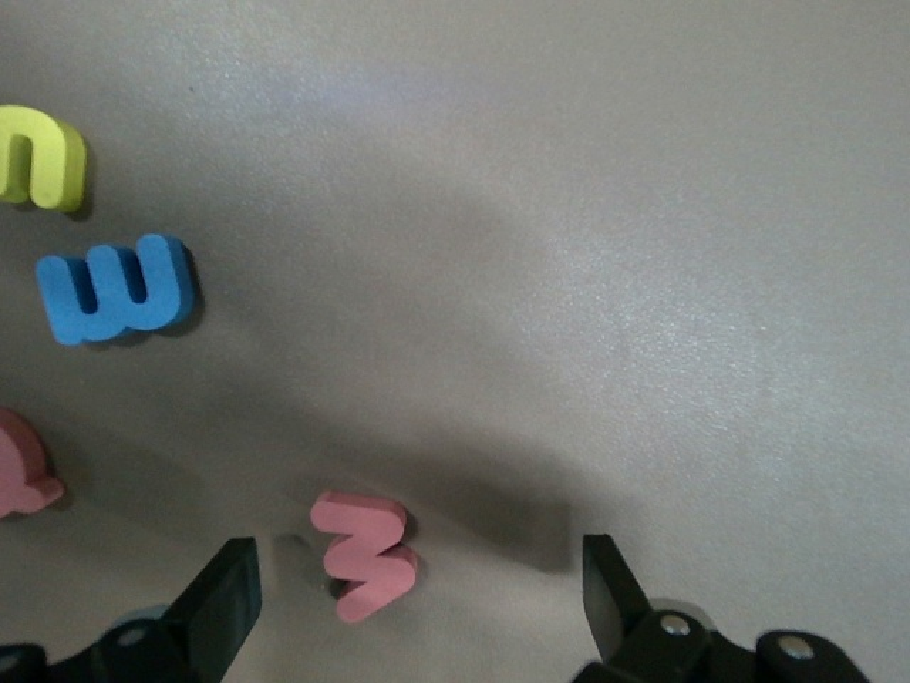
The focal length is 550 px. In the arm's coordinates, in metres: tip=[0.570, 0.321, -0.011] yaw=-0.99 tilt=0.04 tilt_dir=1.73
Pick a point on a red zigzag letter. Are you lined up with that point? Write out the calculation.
Red zigzag letter: pixel (366, 552)
Going straight down, the gripper lands at: (422, 544)
Gap right in the picture ≈ -0.013 m
Gap up in the picture ≈ 0.005 m
Picture right, in the arm's axes = (cos(yaw), sin(yaw)) = (cos(-0.99), sin(-0.99)) = (0.549, -0.836)
Picture up, in the arm's axes = (-sin(yaw), cos(yaw)) = (0.836, 0.549)
Move = gap right · picture right + gap up · picture up = -0.013 · (0.549, -0.836) + 0.005 · (0.836, 0.549) = (-0.003, 0.014) m
Target = tip + move = (0.570, 0.321) + (-0.003, 0.014) = (0.567, 0.335) m
Length of the move = √((-0.003)² + 0.014²) = 0.014 m
Lined up (within 0.02 m)? 0.014 < 0.02, so yes
